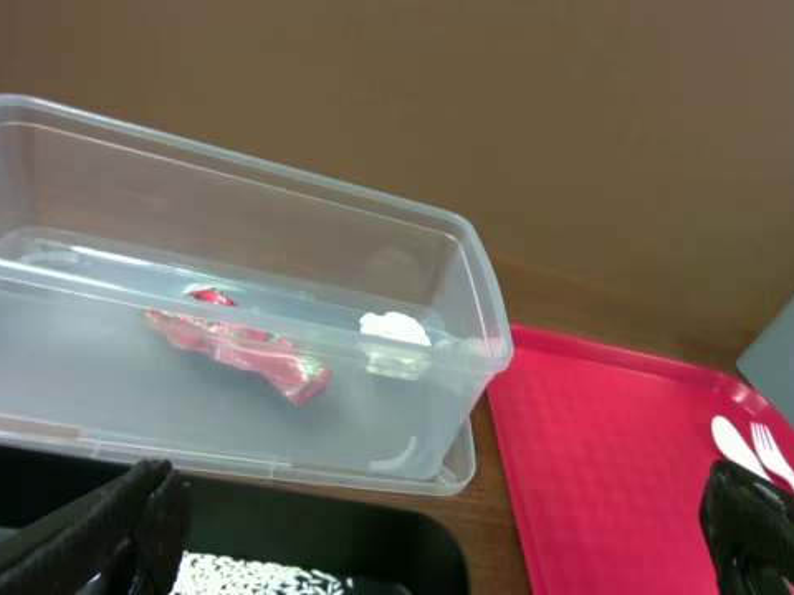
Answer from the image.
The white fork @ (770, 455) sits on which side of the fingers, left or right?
Right, that's it.
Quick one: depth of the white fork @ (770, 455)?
Depth: 44.1 cm.
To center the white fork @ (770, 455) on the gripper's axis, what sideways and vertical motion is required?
You'd move 26.8 cm right and 23.8 cm down.
